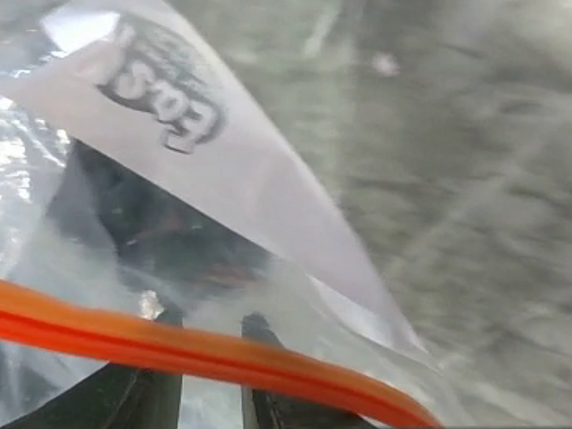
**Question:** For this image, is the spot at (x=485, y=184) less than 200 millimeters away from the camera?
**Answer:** yep

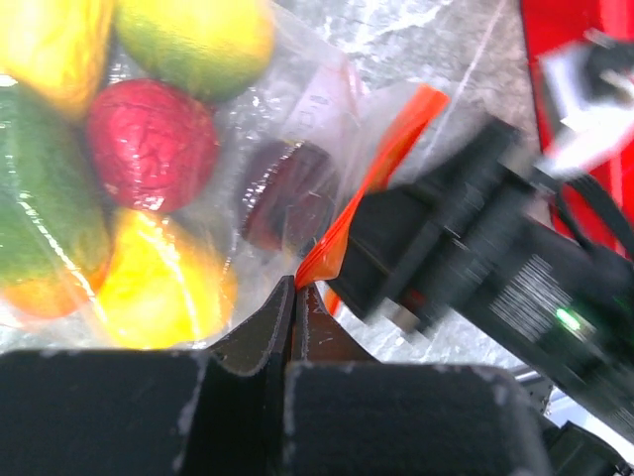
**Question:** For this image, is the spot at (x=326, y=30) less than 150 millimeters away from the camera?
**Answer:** nope

